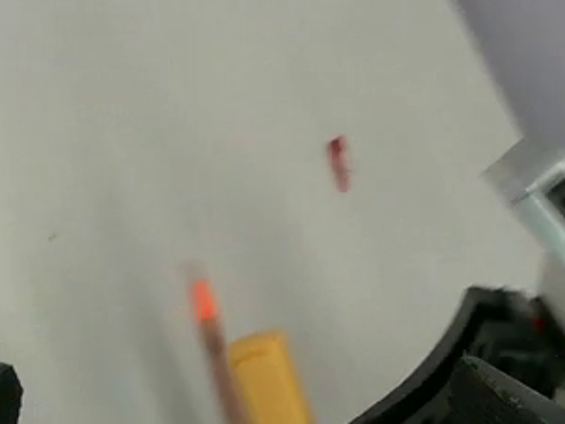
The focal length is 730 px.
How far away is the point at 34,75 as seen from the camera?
0.468 metres

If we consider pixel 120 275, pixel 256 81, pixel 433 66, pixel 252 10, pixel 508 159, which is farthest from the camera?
pixel 433 66

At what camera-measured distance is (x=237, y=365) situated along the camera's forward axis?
26.6 centimetres

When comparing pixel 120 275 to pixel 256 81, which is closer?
pixel 120 275

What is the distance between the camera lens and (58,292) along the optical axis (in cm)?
40.1

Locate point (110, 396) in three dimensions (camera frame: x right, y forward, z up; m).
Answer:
(-0.094, 0.386, -0.101)

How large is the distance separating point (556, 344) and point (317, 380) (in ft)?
0.828

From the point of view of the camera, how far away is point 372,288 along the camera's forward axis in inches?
21.75

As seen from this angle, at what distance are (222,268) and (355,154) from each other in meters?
0.196

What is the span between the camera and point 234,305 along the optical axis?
46.8 cm

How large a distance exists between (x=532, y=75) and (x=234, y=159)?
48.7cm

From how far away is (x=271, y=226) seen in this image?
523 mm

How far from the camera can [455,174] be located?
0.699 metres

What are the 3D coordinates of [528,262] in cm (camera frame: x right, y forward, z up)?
(23.0, 69.8, -4.9)

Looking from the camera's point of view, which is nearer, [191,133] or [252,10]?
[191,133]

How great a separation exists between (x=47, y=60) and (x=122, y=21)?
8.1 centimetres

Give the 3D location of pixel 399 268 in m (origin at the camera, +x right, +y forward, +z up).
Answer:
(0.092, 0.583, -0.045)

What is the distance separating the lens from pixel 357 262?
55.8 centimetres

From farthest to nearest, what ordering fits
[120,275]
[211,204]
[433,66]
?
[433,66] → [211,204] → [120,275]

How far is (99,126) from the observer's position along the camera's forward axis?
478 millimetres

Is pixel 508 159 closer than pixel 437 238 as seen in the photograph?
Yes

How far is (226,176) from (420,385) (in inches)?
10.87

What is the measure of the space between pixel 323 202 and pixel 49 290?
0.788 feet
